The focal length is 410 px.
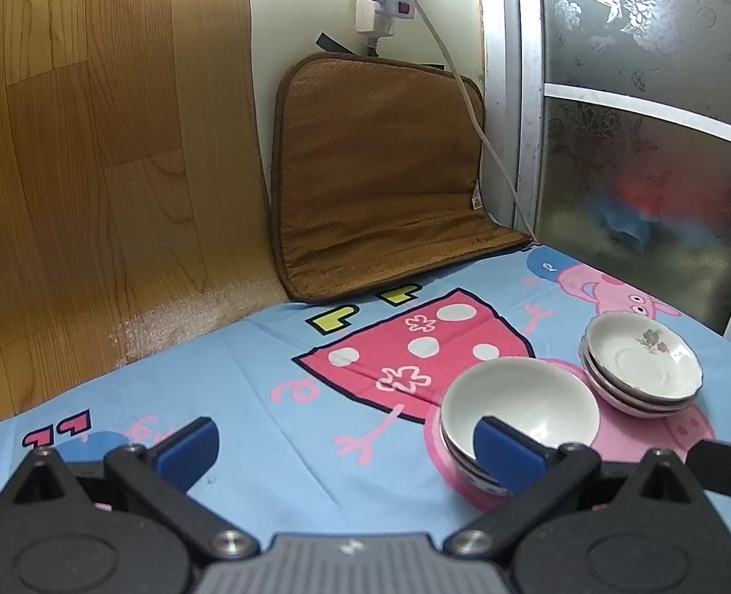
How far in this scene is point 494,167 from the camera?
66.6 cm

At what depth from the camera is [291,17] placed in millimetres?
384

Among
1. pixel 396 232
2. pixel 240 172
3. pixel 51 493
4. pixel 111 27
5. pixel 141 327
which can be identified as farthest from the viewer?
pixel 396 232

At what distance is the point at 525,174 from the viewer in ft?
2.169

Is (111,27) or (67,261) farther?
(67,261)

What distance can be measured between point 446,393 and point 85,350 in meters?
0.363

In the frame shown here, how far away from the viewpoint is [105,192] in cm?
34.4

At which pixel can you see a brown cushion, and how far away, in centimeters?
[373, 174], 51.6 centimeters

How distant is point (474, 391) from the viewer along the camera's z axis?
0.238m

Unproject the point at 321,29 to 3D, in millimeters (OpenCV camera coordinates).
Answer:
(-50, -325, 413)

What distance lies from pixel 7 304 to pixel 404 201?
1.713ft

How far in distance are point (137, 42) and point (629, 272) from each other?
0.745 metres

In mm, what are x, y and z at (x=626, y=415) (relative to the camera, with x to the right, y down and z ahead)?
(207, 89, 263)

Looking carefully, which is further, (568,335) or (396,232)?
(396,232)

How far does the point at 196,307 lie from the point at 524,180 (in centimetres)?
57.2

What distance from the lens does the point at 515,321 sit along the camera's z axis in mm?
384

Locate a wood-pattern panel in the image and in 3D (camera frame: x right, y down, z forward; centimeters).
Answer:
(67,168), at (-28.9, -13.3, 30.7)

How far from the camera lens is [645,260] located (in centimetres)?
54.3

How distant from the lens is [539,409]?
229mm
